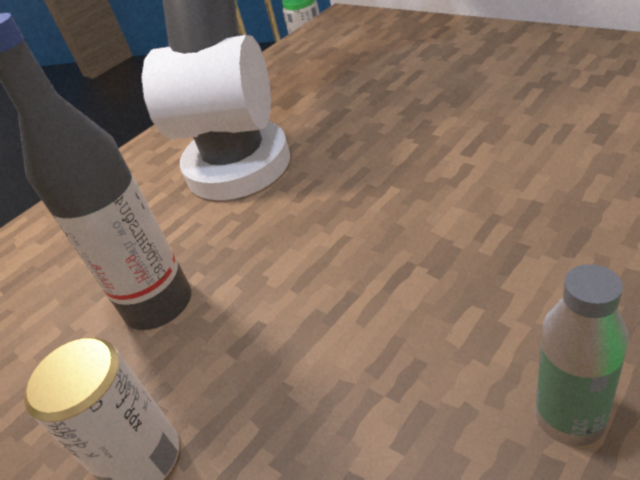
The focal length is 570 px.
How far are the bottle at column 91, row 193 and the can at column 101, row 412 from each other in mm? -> About 180 mm.
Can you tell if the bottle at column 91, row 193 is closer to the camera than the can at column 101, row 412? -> Nope.
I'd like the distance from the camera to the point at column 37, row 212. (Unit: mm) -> About 776 mm.
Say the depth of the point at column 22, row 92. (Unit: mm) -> About 419 mm.
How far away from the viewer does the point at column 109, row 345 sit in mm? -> About 397 mm.
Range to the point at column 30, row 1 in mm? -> About 3366 mm.
